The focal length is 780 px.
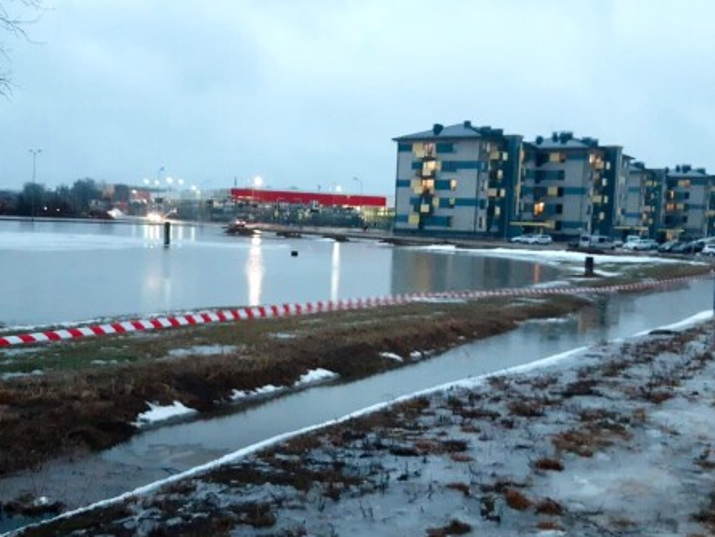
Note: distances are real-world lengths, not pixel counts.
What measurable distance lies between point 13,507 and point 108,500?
111cm

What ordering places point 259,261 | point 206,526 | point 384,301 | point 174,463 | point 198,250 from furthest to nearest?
1. point 198,250
2. point 259,261
3. point 384,301
4. point 174,463
5. point 206,526

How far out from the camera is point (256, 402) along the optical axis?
14.4m

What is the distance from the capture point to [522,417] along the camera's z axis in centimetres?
1223

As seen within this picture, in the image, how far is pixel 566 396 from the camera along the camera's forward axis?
13.9 meters

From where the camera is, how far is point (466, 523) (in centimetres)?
762

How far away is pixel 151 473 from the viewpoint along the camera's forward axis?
998 centimetres

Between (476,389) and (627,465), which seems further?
(476,389)

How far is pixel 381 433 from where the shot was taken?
442 inches

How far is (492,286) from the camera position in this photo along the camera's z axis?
4075 centimetres

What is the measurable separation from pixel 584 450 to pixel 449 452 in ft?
5.79

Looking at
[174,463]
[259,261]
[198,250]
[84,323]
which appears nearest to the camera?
[174,463]

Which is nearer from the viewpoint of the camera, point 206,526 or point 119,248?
point 206,526

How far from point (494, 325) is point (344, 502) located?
1800 cm

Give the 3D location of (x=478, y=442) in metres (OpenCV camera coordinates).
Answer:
(1.65, 2.39, 10.67)

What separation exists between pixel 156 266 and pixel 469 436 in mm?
35559

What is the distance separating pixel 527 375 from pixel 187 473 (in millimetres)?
8858

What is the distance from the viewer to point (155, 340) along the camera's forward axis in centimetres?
1817

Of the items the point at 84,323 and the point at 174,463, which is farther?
the point at 84,323

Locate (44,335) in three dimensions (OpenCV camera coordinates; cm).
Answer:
(-700, 149, 1707)

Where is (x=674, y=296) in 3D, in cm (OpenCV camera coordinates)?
(1636, 146, 4074)

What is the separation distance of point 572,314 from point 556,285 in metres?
11.5

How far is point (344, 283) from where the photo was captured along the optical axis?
128ft
